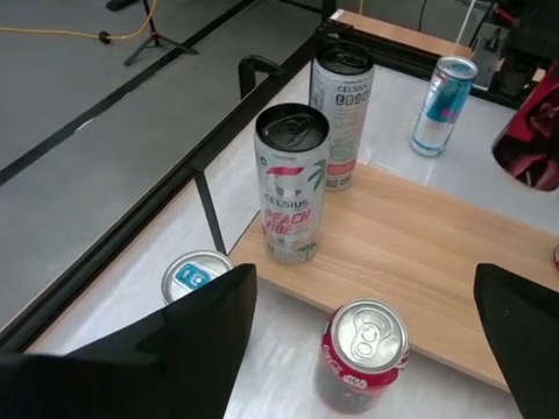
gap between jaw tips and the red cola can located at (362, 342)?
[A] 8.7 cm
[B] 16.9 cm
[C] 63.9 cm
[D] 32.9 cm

[B]

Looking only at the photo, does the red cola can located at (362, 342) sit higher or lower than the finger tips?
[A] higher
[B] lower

[B]

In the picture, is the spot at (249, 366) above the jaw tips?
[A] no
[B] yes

[A]

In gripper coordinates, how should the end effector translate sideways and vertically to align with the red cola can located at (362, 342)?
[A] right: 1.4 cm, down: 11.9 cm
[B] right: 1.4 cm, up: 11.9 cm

[A]

